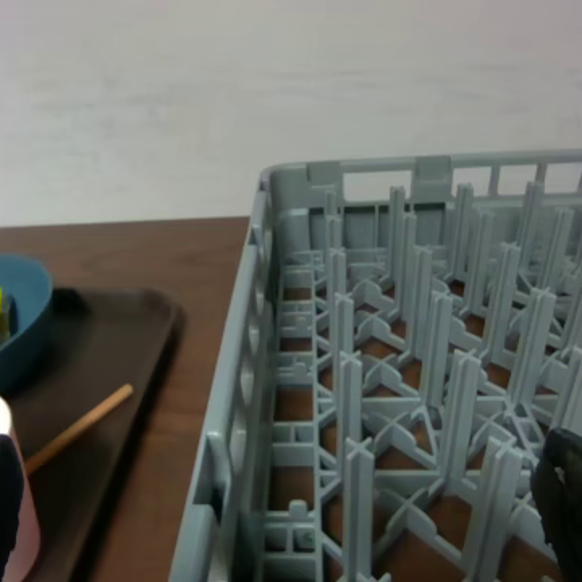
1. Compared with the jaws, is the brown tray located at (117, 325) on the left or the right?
left
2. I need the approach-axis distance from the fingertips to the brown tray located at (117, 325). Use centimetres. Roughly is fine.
32
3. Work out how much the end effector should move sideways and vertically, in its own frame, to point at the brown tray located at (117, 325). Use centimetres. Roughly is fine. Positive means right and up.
[-13, -14]
